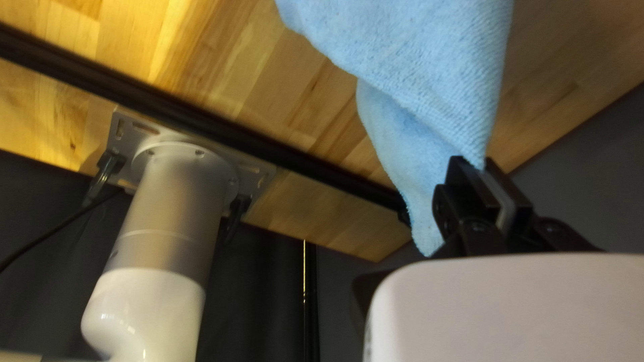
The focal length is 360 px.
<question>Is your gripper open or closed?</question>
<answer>Closed on a blue cloth</answer>
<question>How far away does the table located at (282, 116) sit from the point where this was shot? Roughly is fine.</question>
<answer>around 39 centimetres</answer>
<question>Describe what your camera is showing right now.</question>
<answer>My black gripper is holding a light blue cloth above a wooden tabletop, with a white and grey robot arm mounted on a metal plate at the table's edge and a black bar running across the table.</answer>
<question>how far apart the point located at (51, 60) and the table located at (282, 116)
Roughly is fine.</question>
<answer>around 22 centimetres</answer>
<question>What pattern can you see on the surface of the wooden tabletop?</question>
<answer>It has a pattern of joined wooden strips in lighter and darker shades, with visible grain.</answer>
